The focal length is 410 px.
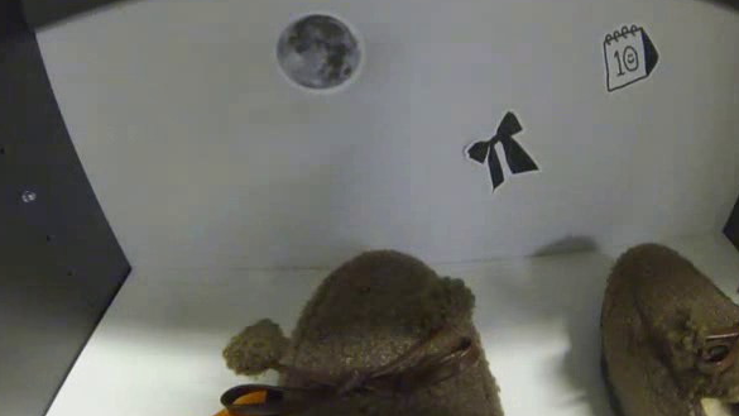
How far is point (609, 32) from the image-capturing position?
16.9 centimetres

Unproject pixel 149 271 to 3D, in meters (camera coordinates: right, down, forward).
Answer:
(-0.156, 0.054, 0.257)

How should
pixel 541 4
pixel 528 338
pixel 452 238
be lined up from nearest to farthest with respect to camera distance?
pixel 541 4 → pixel 528 338 → pixel 452 238

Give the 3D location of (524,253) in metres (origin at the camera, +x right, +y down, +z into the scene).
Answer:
(0.106, 0.034, 0.258)

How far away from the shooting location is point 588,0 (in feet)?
0.522

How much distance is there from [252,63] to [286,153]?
5.7cm

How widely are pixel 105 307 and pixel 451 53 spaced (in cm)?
27.4

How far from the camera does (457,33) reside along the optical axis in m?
0.172

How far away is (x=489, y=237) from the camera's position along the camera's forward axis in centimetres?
24.8

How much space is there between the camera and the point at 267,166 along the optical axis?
21.0 cm

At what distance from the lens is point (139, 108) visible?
183mm

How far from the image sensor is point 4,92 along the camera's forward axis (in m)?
0.134

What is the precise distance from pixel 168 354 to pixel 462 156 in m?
0.209

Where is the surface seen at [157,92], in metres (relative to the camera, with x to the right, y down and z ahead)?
(-0.107, -0.068, 0.179)

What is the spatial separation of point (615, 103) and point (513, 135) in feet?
0.232

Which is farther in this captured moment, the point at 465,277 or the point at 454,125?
the point at 465,277

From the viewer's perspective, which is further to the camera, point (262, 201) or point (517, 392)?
point (262, 201)

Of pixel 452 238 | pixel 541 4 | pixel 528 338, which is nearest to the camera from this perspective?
pixel 541 4

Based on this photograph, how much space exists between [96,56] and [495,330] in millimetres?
279

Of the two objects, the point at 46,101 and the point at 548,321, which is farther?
the point at 548,321

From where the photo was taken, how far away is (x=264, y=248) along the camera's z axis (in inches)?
9.69

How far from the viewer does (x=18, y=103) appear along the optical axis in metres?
0.146

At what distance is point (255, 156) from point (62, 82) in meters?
0.125
